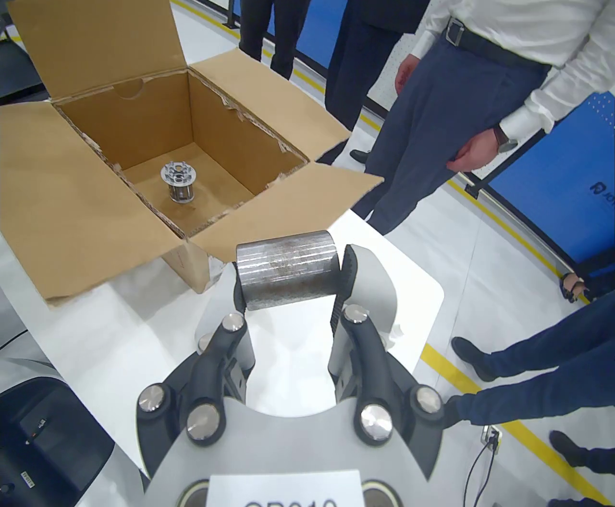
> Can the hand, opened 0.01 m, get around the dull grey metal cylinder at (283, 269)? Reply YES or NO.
NO
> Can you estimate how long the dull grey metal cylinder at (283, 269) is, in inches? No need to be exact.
Roughly 2 in at its longest.
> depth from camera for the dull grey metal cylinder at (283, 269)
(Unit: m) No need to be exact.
About 0.11 m from the camera.
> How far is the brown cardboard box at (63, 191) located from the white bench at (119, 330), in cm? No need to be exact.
They're about 21 cm apart.
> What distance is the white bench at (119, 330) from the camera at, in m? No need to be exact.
Maybe 0.32 m.
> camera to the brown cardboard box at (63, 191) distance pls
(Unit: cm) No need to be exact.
I'd estimate 21 cm.
